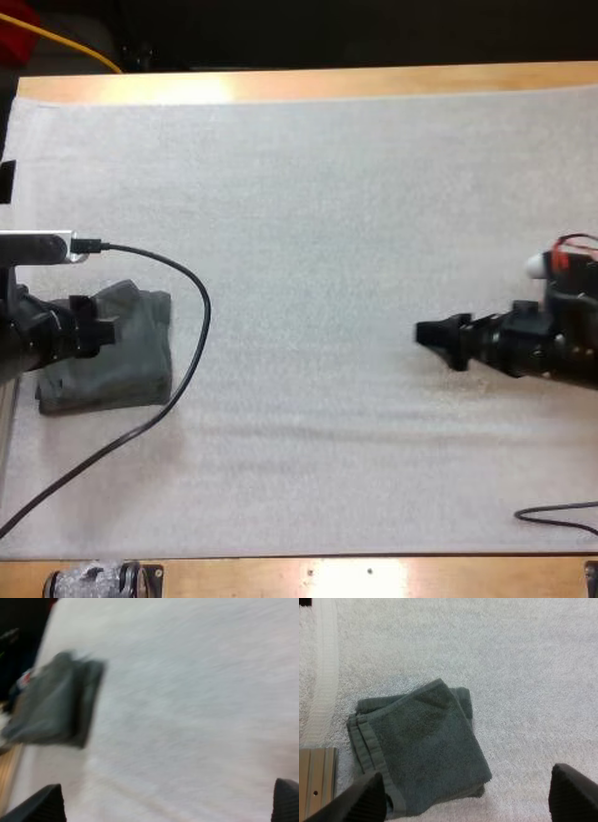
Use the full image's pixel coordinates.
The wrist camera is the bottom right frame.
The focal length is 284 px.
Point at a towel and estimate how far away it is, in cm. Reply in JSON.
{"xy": [420, 747], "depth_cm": 35.6}
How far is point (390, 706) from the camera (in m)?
0.376
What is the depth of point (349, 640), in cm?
44.9
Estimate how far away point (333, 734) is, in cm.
41.4
